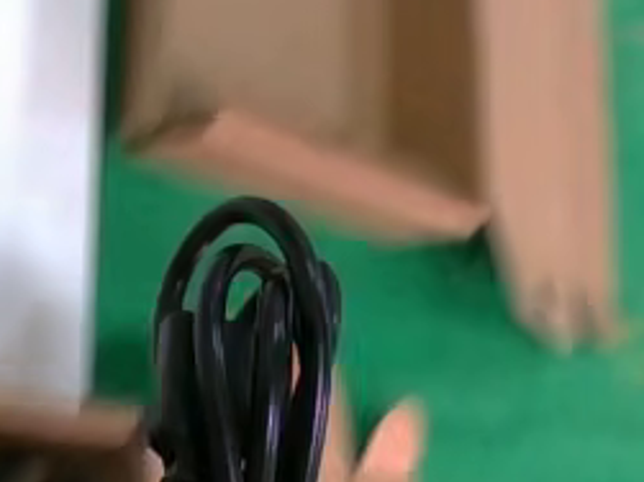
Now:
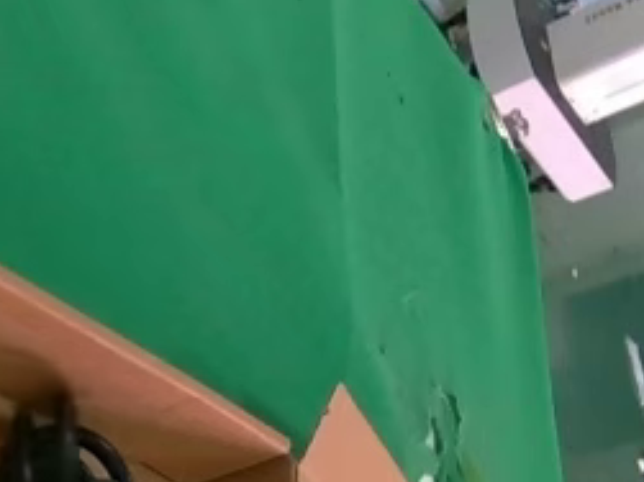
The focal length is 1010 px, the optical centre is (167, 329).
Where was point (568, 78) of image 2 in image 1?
out of view
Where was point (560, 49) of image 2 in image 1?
out of view
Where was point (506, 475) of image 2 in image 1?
out of view
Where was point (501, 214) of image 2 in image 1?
out of view
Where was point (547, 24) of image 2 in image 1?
out of view
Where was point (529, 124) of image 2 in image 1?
out of view
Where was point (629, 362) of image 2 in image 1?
out of view
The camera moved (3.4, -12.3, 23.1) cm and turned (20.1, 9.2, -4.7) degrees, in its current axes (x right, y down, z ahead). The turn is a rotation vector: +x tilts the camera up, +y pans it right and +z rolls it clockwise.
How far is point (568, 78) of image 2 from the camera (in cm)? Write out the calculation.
Same point in image 1: out of view, so can't triangulate
Estimated depth ≈ 265.1 cm
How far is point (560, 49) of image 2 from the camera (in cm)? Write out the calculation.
Same point in image 1: out of view, so can't triangulate
Estimated depth ≈ 268.8 cm
